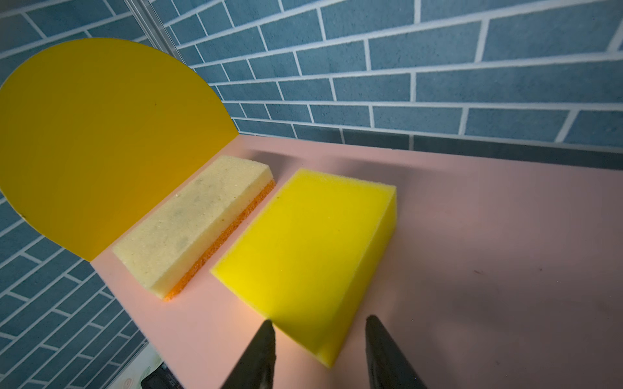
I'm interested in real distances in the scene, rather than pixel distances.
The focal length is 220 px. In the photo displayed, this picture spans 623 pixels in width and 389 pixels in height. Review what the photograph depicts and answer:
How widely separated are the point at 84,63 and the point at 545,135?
442mm

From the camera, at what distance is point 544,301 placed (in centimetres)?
9.5

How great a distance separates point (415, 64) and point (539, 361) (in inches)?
11.12

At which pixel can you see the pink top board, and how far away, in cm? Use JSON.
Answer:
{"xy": [472, 236], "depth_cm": 12.3}

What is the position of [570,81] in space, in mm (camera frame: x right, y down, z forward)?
(235, -107, 203)

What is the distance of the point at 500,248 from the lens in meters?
0.114

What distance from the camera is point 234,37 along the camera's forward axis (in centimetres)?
39.9

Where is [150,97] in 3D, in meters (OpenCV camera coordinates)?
(-0.162, -0.097, 0.213)

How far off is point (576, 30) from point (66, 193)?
1.448ft

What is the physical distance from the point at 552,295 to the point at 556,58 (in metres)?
0.223

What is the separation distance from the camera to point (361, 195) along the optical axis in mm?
118

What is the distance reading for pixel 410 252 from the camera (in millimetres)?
126

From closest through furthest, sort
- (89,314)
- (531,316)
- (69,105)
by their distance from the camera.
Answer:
(531,316) → (69,105) → (89,314)

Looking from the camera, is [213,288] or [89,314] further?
[89,314]

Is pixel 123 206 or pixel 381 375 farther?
pixel 123 206

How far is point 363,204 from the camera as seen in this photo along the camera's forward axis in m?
0.115

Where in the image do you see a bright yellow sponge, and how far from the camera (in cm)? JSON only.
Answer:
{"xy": [303, 242], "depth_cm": 10.8}

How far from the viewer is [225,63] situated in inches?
18.18

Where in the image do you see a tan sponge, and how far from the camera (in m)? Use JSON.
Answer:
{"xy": [192, 222], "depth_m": 0.163}

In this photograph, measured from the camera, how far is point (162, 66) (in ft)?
0.708
